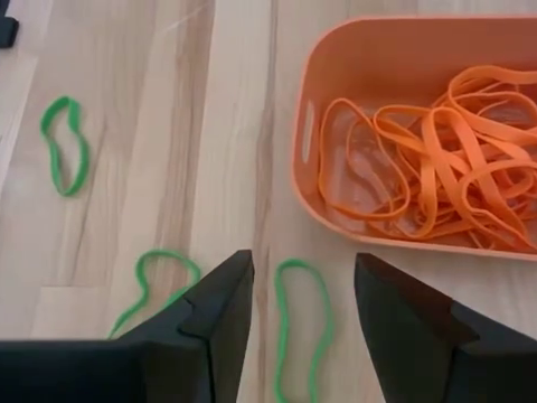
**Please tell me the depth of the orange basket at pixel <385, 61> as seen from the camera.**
18.3 cm.

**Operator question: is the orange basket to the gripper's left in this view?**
No.

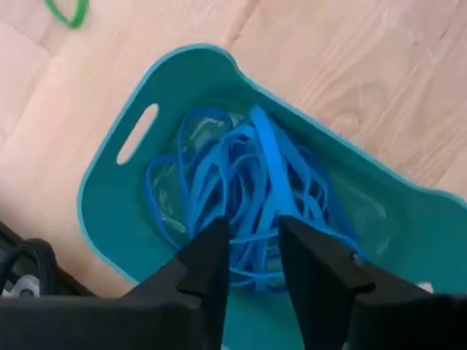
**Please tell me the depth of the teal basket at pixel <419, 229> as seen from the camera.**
15.0 cm.

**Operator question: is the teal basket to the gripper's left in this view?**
No.

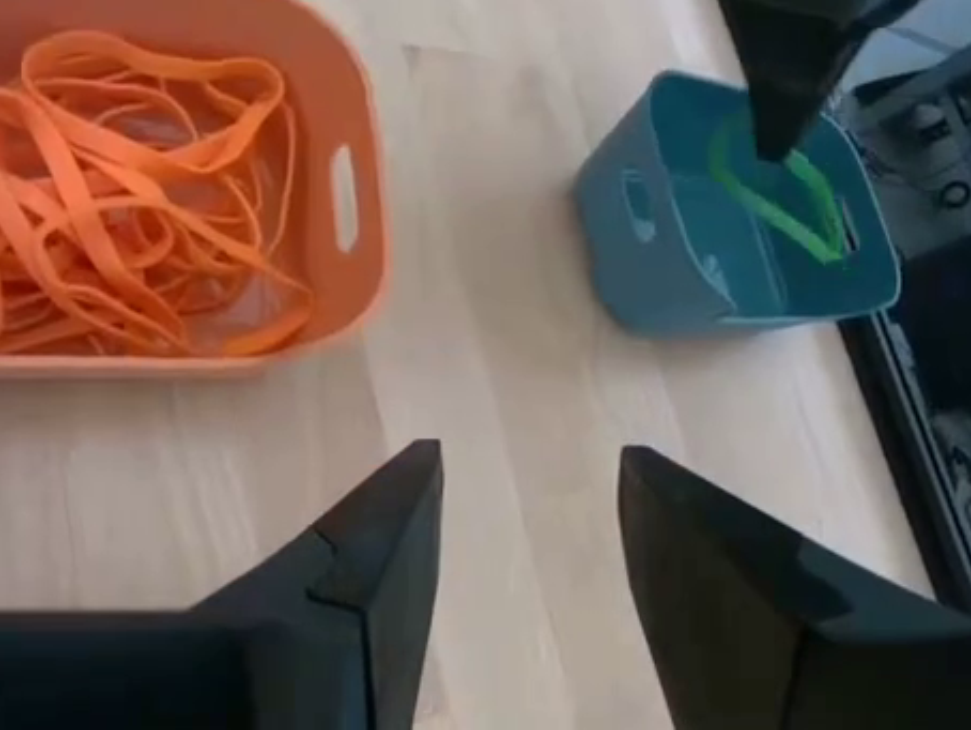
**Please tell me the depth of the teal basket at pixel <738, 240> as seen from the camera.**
36.9 cm.

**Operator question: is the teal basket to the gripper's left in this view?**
No.

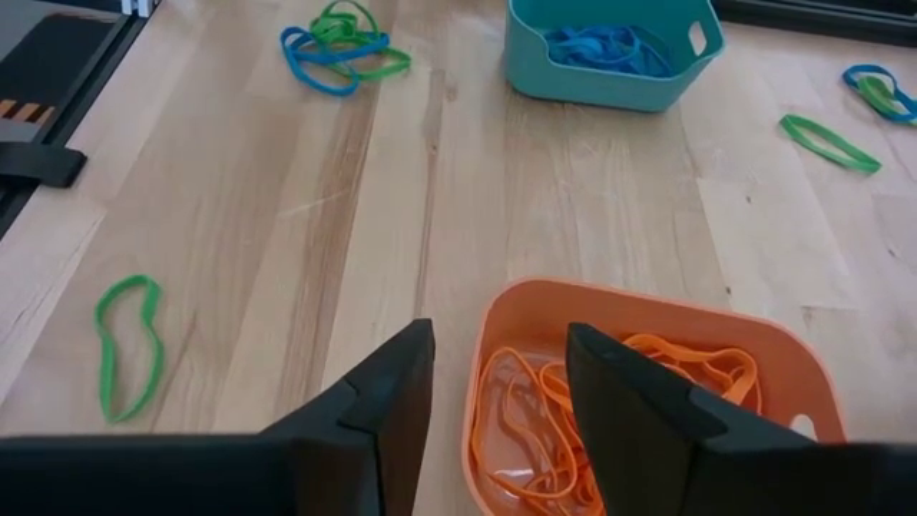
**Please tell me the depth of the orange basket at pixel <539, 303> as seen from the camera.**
21.6 cm.

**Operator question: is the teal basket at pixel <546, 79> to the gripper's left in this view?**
No.

